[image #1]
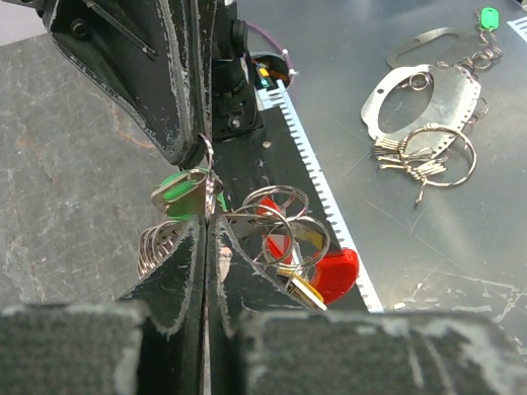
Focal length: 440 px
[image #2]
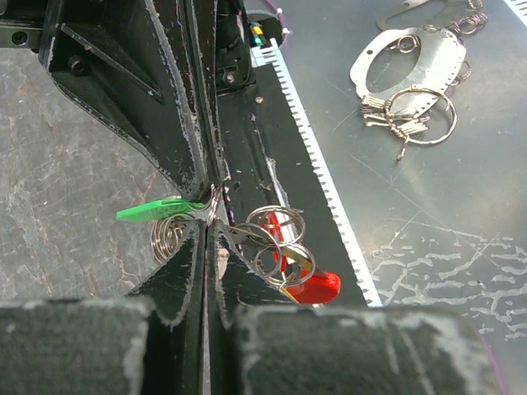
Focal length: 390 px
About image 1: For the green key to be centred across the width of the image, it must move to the left.
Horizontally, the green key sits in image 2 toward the left.
